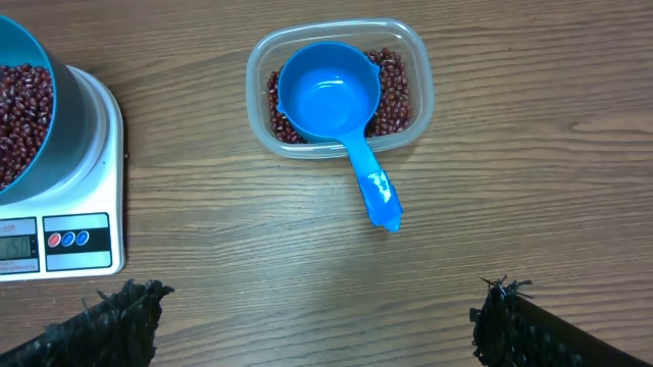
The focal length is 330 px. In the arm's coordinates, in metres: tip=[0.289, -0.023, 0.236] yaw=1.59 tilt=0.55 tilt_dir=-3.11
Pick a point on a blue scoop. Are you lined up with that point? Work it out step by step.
Blue scoop: at (327, 92)
Going straight down, the gripper lands at: (326, 244)
Gap right in the image ≈ 0.001 m
Gap up in the image ≈ 0.151 m
Image right, in the arm's axes = (cos(yaw), sin(yaw)) = (cos(1.59), sin(1.59)) = (-0.019, 1.000)
Image up, in the arm's axes = (-sin(yaw), cos(yaw)) = (-1.000, -0.019)
Move = gap right × image right + gap up × image up = 0.001 × (-0.019, 1.000) + 0.151 × (-1.000, -0.019) = (-0.151, -0.002) m
Goal = tip + move = (0.289, -0.023) + (-0.151, -0.002) = (0.138, -0.025) m
Distance to move = √((-0.151)² + (-0.002)²) = 0.151 m
Lined up (within 0.02 m)? 0.151 ≥ 0.02, so no
